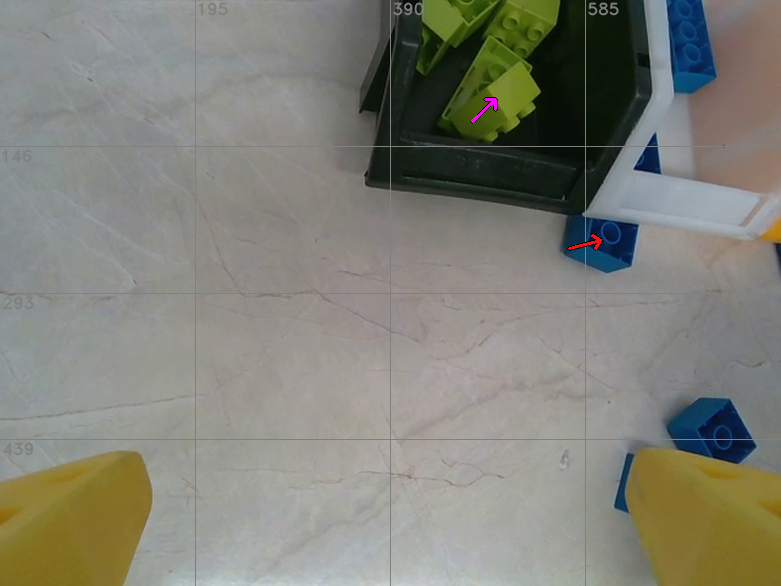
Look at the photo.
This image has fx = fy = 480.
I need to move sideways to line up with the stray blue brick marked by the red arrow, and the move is 12.0 centimetres right.
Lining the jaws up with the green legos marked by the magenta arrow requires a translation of 5.3 centimetres right and 5.6 centimetres up.
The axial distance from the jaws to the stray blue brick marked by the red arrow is 18.3 centimetres.
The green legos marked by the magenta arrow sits 22.7 centimetres from the camera.
